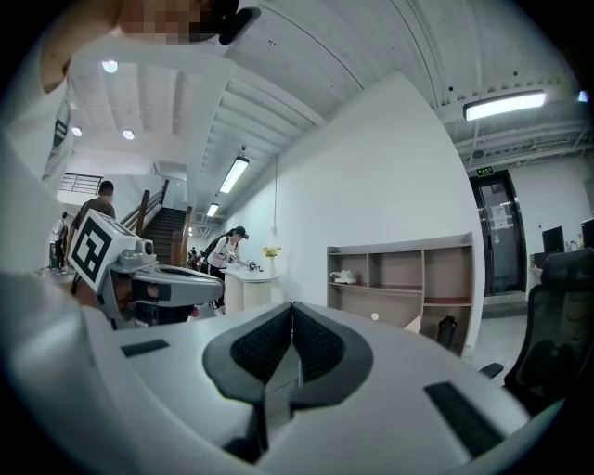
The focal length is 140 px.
the spot at pixel (212,271) depth from viewpoint: 1.98 m
farther-by the spot at pixel (251,259) vs the spot at pixel (332,149): 1.30 m
the spot at pixel (236,127) depth: 1.57 m
